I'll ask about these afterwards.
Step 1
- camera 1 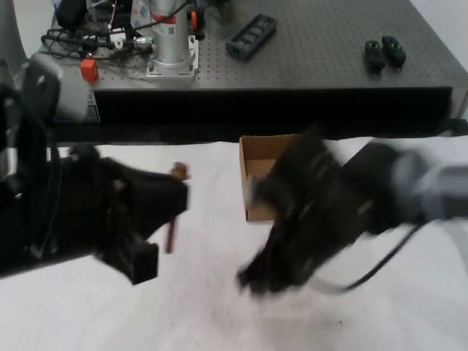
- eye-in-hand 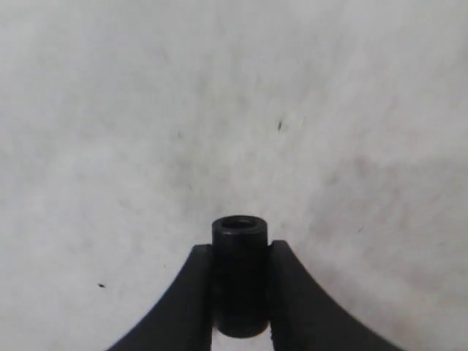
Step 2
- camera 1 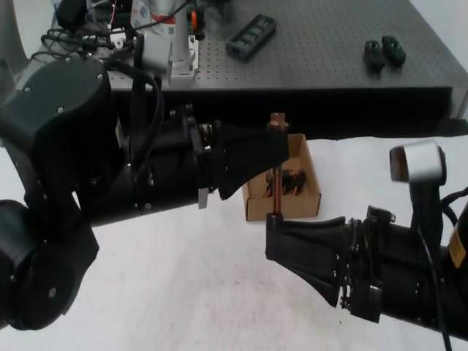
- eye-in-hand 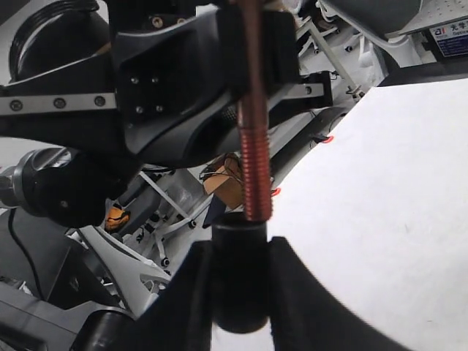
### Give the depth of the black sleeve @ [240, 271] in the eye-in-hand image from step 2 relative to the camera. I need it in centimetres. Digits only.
10.5

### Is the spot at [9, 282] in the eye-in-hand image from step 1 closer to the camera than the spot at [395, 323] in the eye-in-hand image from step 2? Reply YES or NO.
YES.

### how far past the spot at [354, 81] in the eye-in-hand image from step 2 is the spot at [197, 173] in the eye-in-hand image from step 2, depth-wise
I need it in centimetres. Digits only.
45.2

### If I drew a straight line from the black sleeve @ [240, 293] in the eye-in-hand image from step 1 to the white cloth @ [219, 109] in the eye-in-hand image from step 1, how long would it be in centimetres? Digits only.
13.0

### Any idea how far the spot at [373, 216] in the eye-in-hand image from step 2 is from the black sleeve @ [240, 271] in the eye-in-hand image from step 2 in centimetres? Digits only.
41.4

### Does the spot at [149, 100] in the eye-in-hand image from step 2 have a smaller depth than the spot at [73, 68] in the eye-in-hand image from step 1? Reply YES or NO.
YES.

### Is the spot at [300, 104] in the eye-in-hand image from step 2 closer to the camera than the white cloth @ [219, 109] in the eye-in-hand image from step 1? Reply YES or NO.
YES.

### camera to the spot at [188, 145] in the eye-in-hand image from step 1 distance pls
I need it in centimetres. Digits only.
22.3

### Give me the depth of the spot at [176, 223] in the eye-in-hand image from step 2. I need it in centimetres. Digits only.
276.7

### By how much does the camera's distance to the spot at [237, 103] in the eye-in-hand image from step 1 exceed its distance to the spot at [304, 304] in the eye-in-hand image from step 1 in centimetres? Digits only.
13.3

